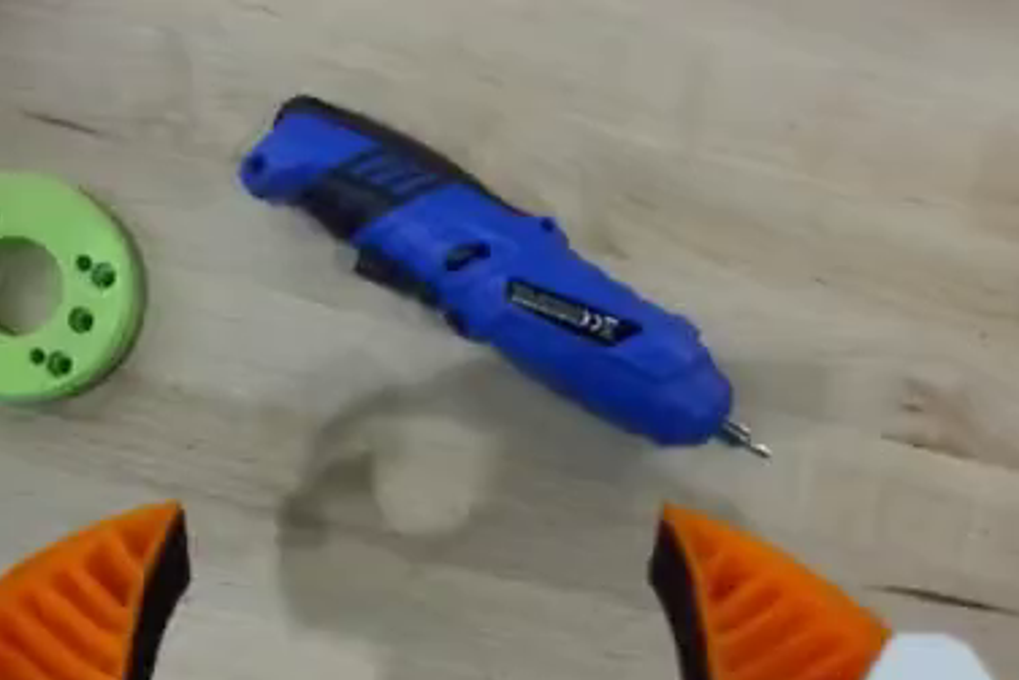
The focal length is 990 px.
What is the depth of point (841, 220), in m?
0.404
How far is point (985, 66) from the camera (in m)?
0.403
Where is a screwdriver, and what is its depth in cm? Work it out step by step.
Location: (494, 266)
Endpoints: (269, 132), (731, 414)
Size in pixels = √((731 − 269)² + (414 − 132)²) = 541 px
Actual size ≈ 20.0 cm
Depth = focal length × actual size / size in pixels = 990 × 20.0 / 541 = 36.6 cm
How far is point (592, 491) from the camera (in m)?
0.406
